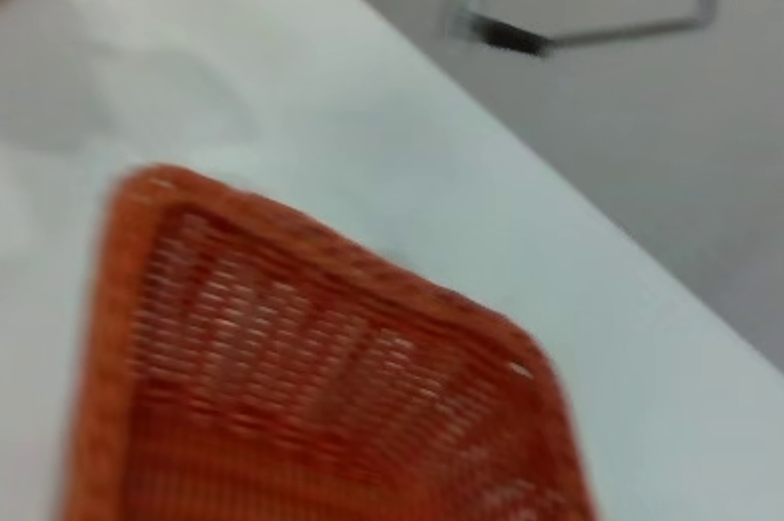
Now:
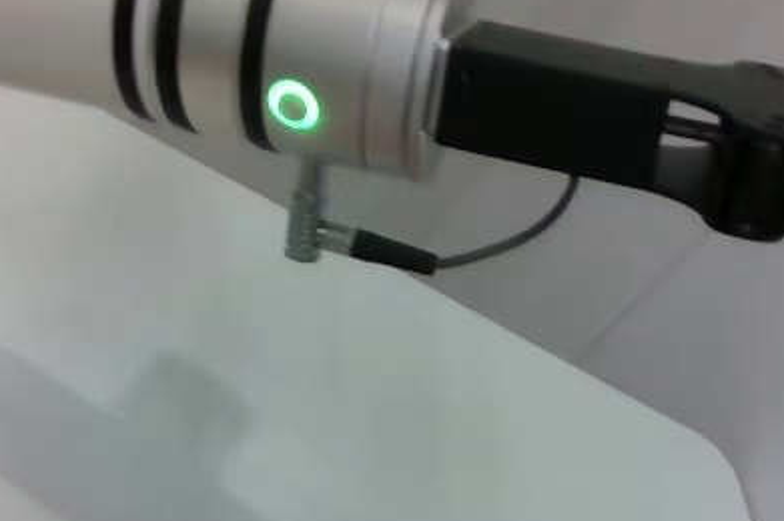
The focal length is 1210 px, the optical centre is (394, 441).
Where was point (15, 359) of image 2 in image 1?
[283, 148]
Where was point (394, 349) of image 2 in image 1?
[591, 263]
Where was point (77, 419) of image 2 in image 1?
[316, 199]
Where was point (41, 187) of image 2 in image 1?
[338, 60]
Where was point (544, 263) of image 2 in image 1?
[781, 321]
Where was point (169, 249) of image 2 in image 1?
[423, 131]
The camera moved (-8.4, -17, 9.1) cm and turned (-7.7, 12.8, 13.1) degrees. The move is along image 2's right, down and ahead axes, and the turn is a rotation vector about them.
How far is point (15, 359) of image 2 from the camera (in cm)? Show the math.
Match in image 1: (283, 148)
Lens distortion: small
Without the rotation = (283, 148) rotated by (7.7, -12.8, -13.1) degrees = (-101, 18)
Shift in y = 18 - 359 = -341 px
Pixels from centre = 18 - 441 = -423 px
Depth = (focal length × move down - pixels from centre × move ahead) / shift = (1210 × (-17) - (-423) × 9.1) / (-341) = (-20570 - (-3849.3)) / (-341) = -16720.7 / (-341) = 49.0 cm
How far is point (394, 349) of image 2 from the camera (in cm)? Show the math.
Match in image 1: (591, 263)
Lens distortion: small
Without the rotation = (591, 263) rotated by (7.7, -12.8, -13.1) degrees = (257, 85)
Shift in y = 85 - 349 = -264 px
Pixels from centre = 85 - 441 = -356 px
Depth = (focal length × move down - pixels from centre × move ahead) / shift = (1210 × (-17) - (-356) × 9.1) / (-264) = (-20570 - (-3239.6)) / (-264) = -17330.4 / (-264) = 65.6 cm
